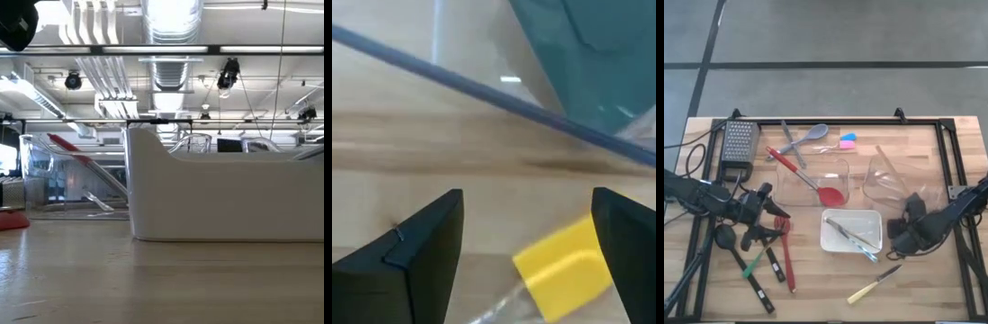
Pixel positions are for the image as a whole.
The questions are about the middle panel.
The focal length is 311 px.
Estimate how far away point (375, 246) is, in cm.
6.6
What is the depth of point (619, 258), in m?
0.089
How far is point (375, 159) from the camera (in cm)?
13.0
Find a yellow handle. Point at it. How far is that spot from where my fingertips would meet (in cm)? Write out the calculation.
Where the fingertips would meet: pixel (535, 204), depth ≈ 10.9 cm
Yellow handle: pixel (563, 261), depth ≈ 13.3 cm
Ahead = object depth - fingertip depth = 13.3 - 10.9 = 2.4 cm
Right of the fingertips ≈ 1.5 cm
Down from the fingertips ≈ 2.9 cm
Total distance = √(ahead² + right² + down²) = √(2.4² + 1.5² + 2.9²) = 4.1 cm
